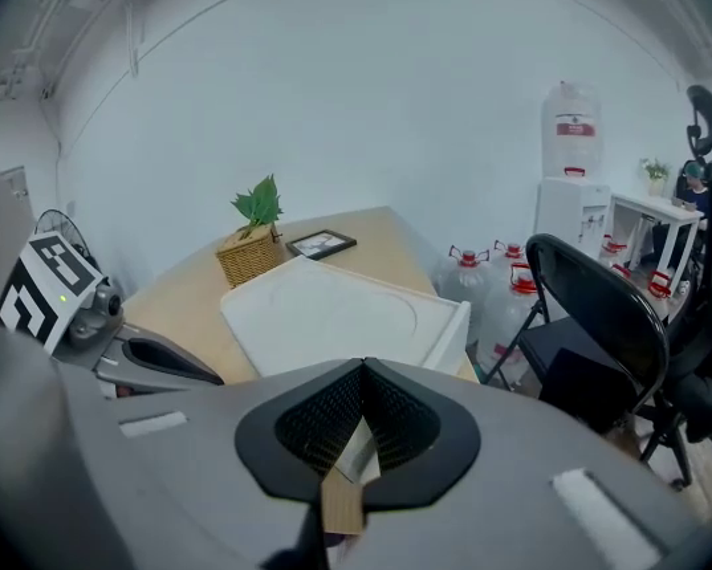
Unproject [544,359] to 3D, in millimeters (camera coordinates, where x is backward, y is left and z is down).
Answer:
(-442, -550, 239)

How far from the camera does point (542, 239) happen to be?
32.9cm

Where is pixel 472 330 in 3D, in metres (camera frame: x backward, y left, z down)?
(-0.897, -0.572, 0.237)

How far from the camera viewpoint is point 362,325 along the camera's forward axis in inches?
6.51

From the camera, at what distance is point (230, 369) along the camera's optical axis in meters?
0.236

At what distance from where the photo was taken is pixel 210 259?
69.7 cm

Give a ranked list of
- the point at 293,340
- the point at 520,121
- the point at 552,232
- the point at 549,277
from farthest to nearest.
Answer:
the point at 552,232
the point at 520,121
the point at 549,277
the point at 293,340

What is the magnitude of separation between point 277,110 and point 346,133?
339 millimetres

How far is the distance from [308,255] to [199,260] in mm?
576

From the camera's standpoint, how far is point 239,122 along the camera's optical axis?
69.2cm

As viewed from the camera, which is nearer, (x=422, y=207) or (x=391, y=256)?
(x=391, y=256)

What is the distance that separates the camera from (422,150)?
2.472ft

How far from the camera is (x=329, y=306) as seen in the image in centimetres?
19.6

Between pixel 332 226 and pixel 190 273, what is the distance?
551 millimetres

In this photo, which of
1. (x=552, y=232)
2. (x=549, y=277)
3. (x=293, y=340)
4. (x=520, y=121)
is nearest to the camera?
(x=293, y=340)

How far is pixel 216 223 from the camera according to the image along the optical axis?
950mm

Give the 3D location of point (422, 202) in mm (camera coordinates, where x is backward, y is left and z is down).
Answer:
(-873, -317, -394)

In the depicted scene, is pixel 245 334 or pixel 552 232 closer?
pixel 245 334

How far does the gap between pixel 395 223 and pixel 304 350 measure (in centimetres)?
56.6

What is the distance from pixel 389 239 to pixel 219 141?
98.2cm

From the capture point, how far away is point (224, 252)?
1.278ft

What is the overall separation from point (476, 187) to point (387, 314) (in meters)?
0.991

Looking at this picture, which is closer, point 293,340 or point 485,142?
point 293,340
